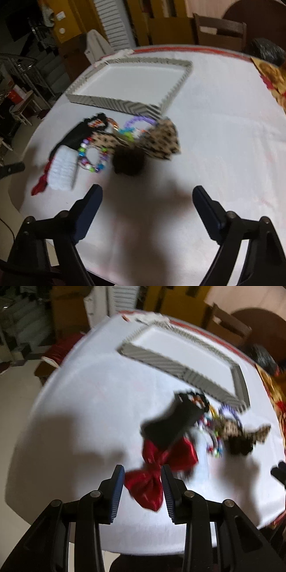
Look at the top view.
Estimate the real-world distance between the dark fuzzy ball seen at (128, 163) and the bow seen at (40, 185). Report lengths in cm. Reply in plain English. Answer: Just about 20.4 centimeters.
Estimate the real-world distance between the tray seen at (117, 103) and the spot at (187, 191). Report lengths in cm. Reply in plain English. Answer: Just about 21.1 centimeters.
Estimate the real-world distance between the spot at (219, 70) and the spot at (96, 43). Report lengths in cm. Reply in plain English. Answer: Just about 97.7 centimeters.
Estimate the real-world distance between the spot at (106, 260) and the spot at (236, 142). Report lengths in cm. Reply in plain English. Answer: Just about 29.0 centimeters.
